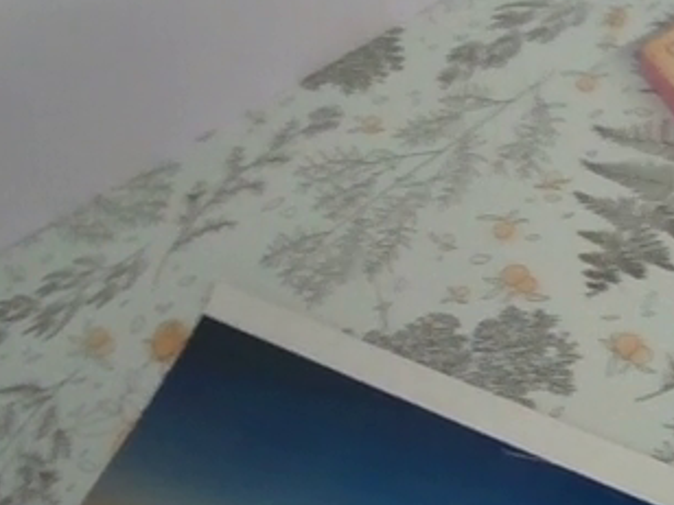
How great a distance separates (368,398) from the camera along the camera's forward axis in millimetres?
403

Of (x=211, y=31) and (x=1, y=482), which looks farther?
(x=211, y=31)

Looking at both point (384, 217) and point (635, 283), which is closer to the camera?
point (635, 283)

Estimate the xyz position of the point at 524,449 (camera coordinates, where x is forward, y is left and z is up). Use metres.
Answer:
(0.369, -0.075, -0.079)

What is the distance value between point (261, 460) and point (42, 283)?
6.44 inches

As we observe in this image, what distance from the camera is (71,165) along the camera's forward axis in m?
0.49

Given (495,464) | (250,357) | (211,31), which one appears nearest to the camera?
(495,464)

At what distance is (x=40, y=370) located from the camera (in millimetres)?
467

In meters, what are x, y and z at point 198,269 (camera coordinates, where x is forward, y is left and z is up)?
(0.468, 0.065, -0.009)

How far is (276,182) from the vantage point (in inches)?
18.95

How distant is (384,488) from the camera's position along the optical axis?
1.245ft

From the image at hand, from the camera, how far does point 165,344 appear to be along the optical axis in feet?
1.48

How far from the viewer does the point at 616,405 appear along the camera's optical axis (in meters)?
0.37

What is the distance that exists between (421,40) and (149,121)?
0.14 m

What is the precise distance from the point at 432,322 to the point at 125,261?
16.4 centimetres

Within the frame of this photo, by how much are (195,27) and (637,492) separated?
0.29m

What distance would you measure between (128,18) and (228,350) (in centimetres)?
15.5

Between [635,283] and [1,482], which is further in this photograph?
[1,482]

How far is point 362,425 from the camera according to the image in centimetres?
39.7

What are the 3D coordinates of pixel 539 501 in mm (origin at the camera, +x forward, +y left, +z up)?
(356, -79, -97)

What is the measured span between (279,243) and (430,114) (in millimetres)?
98

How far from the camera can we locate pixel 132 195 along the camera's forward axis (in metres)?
0.51

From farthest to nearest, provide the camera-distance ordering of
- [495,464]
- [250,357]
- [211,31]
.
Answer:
[211,31]
[250,357]
[495,464]
